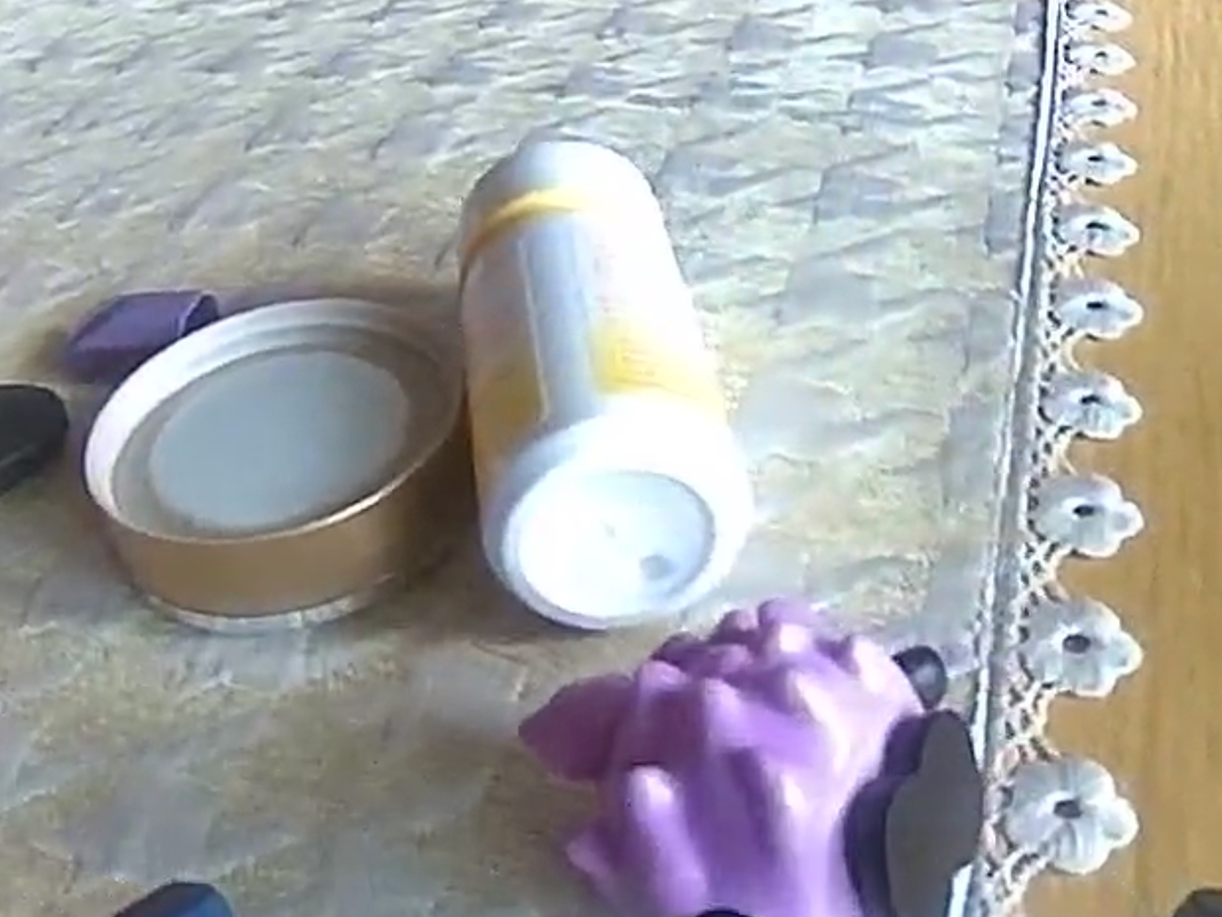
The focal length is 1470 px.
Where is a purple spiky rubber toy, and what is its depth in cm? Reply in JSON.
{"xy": [789, 781], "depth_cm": 18.1}
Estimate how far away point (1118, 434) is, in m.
0.293
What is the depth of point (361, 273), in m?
0.354
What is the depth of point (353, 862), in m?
0.226
